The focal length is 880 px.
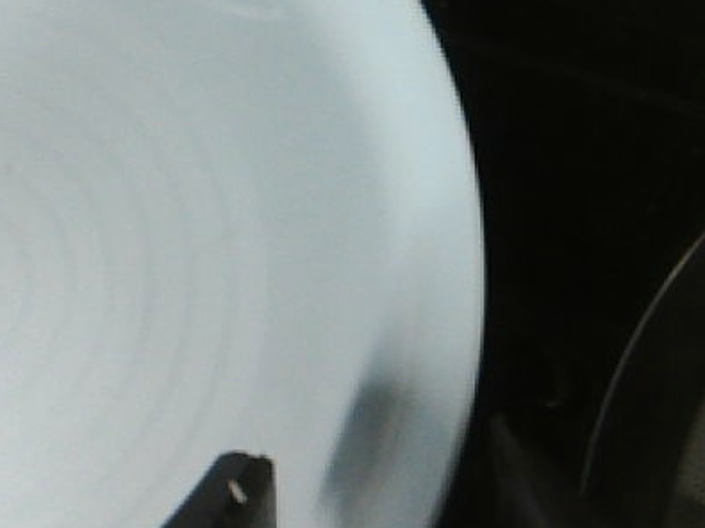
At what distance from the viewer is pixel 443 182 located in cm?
13.2

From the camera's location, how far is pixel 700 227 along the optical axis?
0.463ft

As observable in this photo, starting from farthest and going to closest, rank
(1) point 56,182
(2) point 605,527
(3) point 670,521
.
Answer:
(1) point 56,182
(3) point 670,521
(2) point 605,527

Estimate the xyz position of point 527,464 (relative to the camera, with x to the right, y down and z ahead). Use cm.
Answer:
(2.0, 2.4, 10.3)

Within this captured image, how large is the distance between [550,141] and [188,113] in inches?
2.43

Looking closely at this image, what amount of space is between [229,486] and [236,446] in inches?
1.59

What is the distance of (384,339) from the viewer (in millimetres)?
133

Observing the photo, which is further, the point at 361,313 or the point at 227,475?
the point at 361,313

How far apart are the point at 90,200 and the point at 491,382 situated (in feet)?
0.24

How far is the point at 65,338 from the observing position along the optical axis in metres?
0.15

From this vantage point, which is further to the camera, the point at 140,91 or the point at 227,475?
the point at 140,91

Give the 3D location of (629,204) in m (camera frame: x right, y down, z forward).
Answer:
(0.045, -0.010, 0.143)

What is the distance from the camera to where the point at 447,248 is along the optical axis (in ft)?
0.43

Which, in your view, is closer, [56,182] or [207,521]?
[207,521]

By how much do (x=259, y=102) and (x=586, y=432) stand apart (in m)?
0.07

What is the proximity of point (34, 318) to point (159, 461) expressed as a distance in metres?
0.03

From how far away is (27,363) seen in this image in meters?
0.15

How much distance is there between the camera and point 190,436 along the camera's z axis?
0.14m

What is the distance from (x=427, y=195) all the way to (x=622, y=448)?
0.05 m

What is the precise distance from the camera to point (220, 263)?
0.482 ft

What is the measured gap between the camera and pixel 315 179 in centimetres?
14.3

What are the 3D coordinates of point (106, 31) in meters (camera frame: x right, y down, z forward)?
(-0.043, -0.041, 0.155)

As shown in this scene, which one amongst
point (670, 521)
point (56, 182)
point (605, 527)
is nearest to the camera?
point (605, 527)
